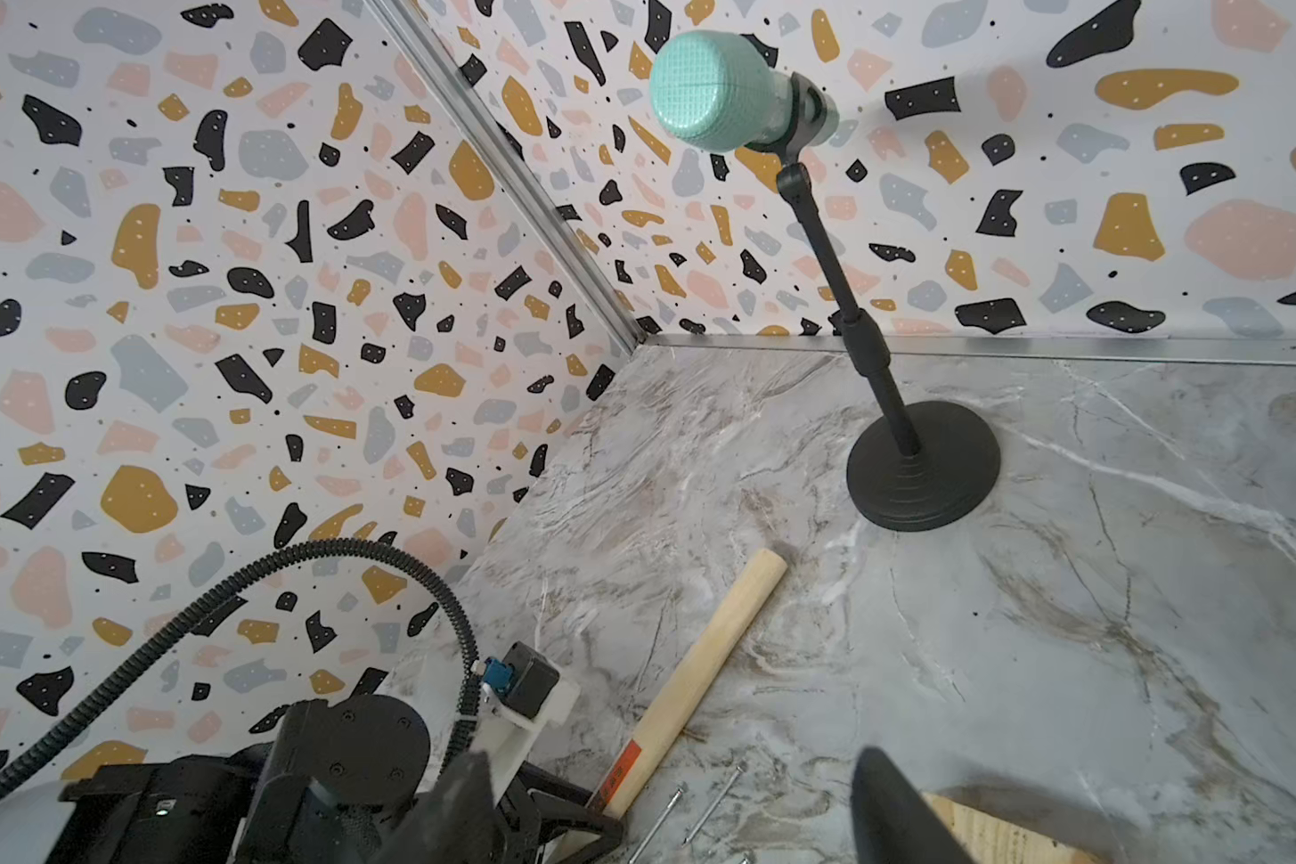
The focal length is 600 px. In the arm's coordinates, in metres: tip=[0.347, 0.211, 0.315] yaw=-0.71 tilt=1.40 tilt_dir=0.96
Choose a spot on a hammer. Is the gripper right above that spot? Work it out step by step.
Hammer: at (751, 588)
Spot straight below the gripper: below the picture
Error right in the picture ≈ -0.090 m
Error up in the picture ≈ 0.270 m
Picture right, in the arm's axes = (cos(yaw), sin(yaw)) = (cos(-0.71), sin(-0.71)) = (0.758, -0.652)
Picture up, in the arm's axes = (-sin(yaw), cos(yaw)) = (0.652, 0.758)
Move = error right · picture right + error up · picture up = -0.090 · (0.758, -0.652) + 0.270 · (0.652, 0.758) = (0.108, 0.263) m
Goal = tip + move = (0.347, 0.211) + (0.108, 0.263) = (0.455, 0.474) m
Distance to move = √(0.108² + 0.263²) = 0.284 m
Lined up (within 0.02 m)? 0.284 ≥ 0.02, so no
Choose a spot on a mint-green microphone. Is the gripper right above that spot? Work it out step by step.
Mint-green microphone: at (721, 98)
Spot straight below the gripper: below the picture
Error right in the picture ≈ 0.043 m
Error up in the picture ≈ 0.231 m
Picture right, in the arm's axes = (cos(yaw), sin(yaw)) = (cos(-0.71), sin(-0.71)) = (0.758, -0.652)
Picture up, in the arm's axes = (-sin(yaw), cos(yaw)) = (0.652, 0.758)
Move = error right · picture right + error up · picture up = 0.043 · (0.758, -0.652) + 0.231 · (0.652, 0.758) = (0.183, 0.147) m
Goal = tip + move = (0.347, 0.211) + (0.183, 0.147) = (0.530, 0.358) m
Distance to move = √(0.183² + 0.147²) = 0.235 m
Lined up (within 0.02 m)? 0.235 ≥ 0.02, so no
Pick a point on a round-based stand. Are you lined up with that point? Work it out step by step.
Round-based stand: at (917, 492)
Spot straight below the gripper: below the picture
Error right in the picture ≈ 0.053 m
Error up in the picture ≈ 0.292 m
Picture right, in the arm's axes = (cos(yaw), sin(yaw)) = (cos(-0.71), sin(-0.71)) = (0.758, -0.652)
Picture up, in the arm's axes = (-sin(yaw), cos(yaw)) = (0.652, 0.758)
Move = error right · picture right + error up · picture up = 0.053 · (0.758, -0.652) + 0.292 · (0.652, 0.758) = (0.231, 0.187) m
Goal = tip + move = (0.347, 0.211) + (0.231, 0.187) = (0.578, 0.398) m
Distance to move = √(0.231² + 0.187²) = 0.297 m
Lined up (within 0.02 m)? 0.297 ≥ 0.02, so no
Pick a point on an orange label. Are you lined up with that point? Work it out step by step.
Orange label: at (632, 751)
Spot straight below the gripper: below the picture
Error right in the picture ≈ -0.197 m
Error up in the picture ≈ 0.174 m
Picture right, in the arm's axes = (cos(yaw), sin(yaw)) = (cos(-0.71), sin(-0.71)) = (0.758, -0.652)
Picture up, in the arm's axes = (-sin(yaw), cos(yaw)) = (0.652, 0.758)
Move = error right · picture right + error up · picture up = -0.197 · (0.758, -0.652) + 0.174 · (0.652, 0.758) = (-0.036, 0.260) m
Goal = tip + move = (0.347, 0.211) + (-0.036, 0.260) = (0.311, 0.471) m
Distance to move = √((-0.036)² + 0.260²) = 0.262 m
Lined up (within 0.02 m)? 0.262 ≥ 0.02, so no
